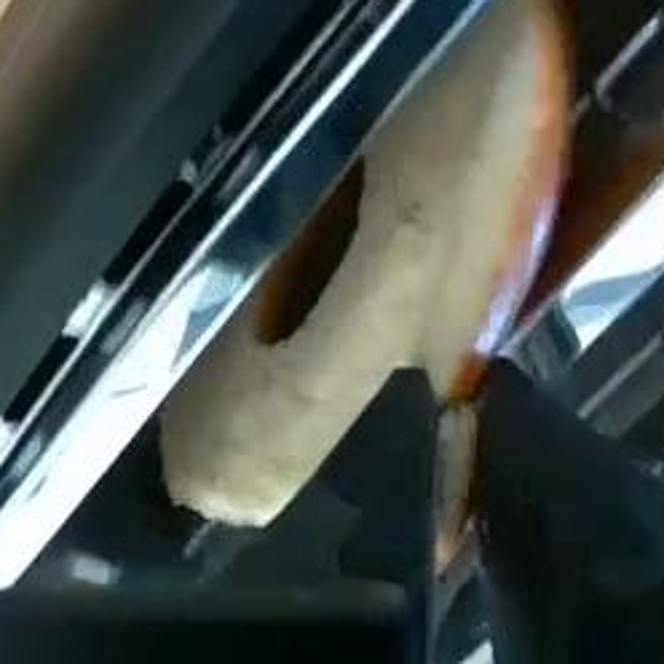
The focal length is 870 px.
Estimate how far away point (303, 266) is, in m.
0.12
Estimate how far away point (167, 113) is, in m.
0.10
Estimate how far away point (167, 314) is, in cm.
11.5
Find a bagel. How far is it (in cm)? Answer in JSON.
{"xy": [443, 199], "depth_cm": 11.1}
